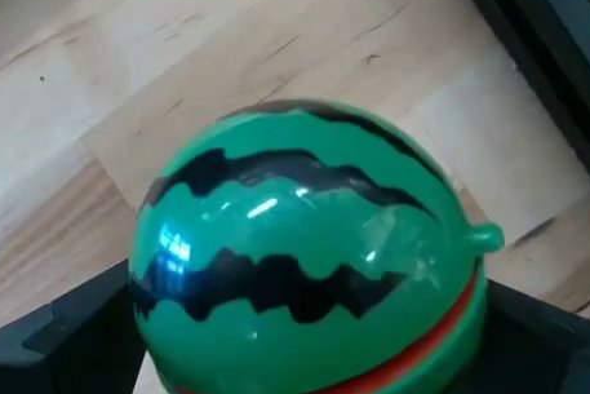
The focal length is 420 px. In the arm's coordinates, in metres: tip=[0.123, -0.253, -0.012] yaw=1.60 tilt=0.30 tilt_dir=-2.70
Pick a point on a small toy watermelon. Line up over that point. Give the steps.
Small toy watermelon: at (309, 277)
Spot straight below the gripper: (281, 266)
Offset right in the picture ~ 0.005 m
Offset up in the picture ~ 0.011 m (measured parallel to the ground, though from here the point appears below the landing spot)
Picture right, in the arm's axes = (cos(yaw), sin(yaw)) = (cos(1.60), sin(1.60)) = (-0.029, 1.000)
Picture up, in the arm's axes = (-sin(yaw), cos(yaw)) = (-1.000, -0.029)
Move = offset right * picture right + offset up * picture up = 0.005 * (-0.029, 1.000) + 0.011 * (-1.000, -0.029) = (-0.011, 0.005) m
Target = tip + move = (0.123, -0.253) + (-0.011, 0.005) = (0.112, -0.248) m
Length of the move = sqrt((-0.011)**2 + 0.005**2) = 0.012 m
Lined up already (within 0.02 m)? 0.012 < 0.02, so yes
